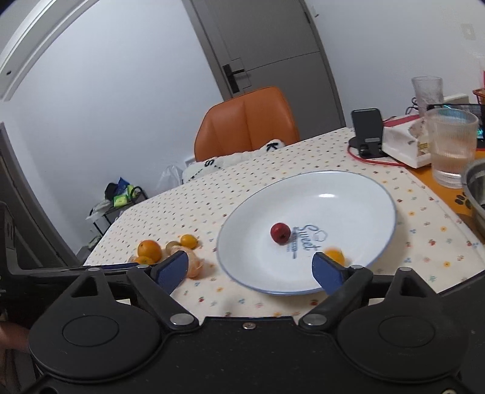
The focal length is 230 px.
- In the real world, how wide is the dark red fruit at (280, 232)?
- 25 mm
- What's the distance from my viewpoint to the dark red fruit at (280, 232)?
Options: 265 mm | 512 mm
- 265 mm
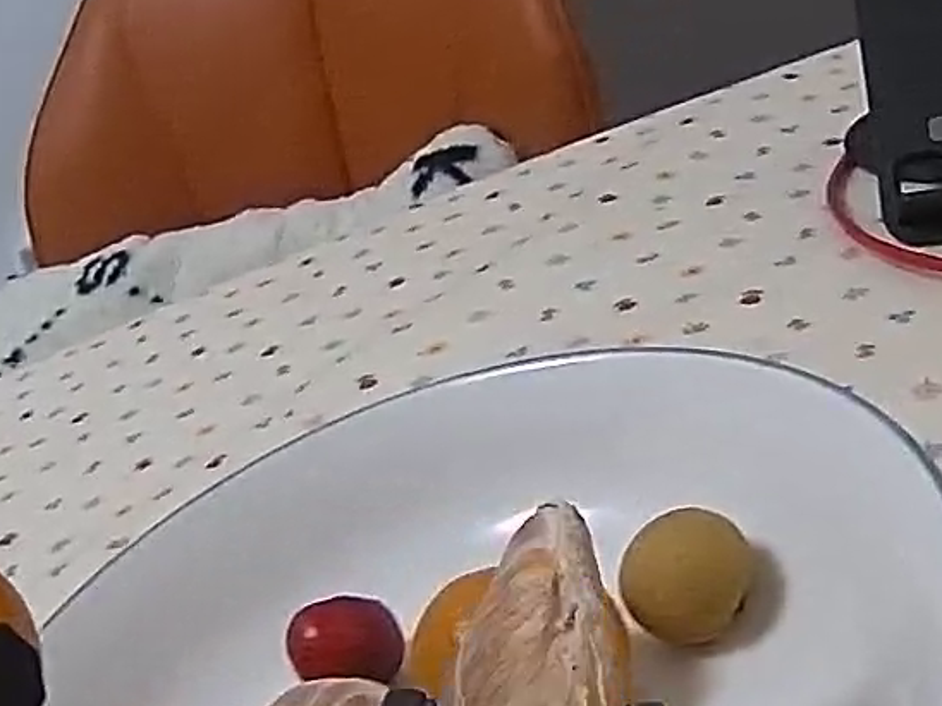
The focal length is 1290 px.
- In the real world, how wide is the yellow-green round fruit at (691, 567)?
Options: 13 mm | 4 mm | 7 mm | 24 mm
- 24 mm
- What's the distance from my viewpoint to the red cherry-like fruit at (339, 636)?
Options: 263 mm | 172 mm
- 263 mm
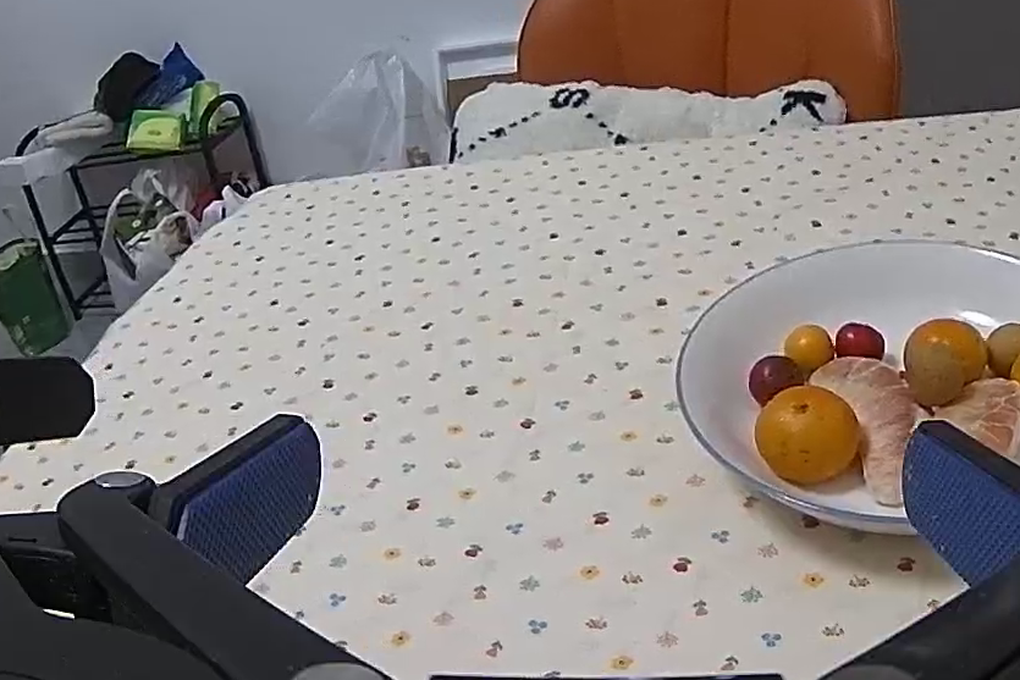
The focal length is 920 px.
- In the real world, how wide is the small orange at (808, 427)?
Options: 236 mm | 74 mm | 132 mm | 42 mm
- 42 mm
- What's the distance from my viewpoint to the red fruit at (773, 372)?
Options: 867 mm | 409 mm
- 409 mm
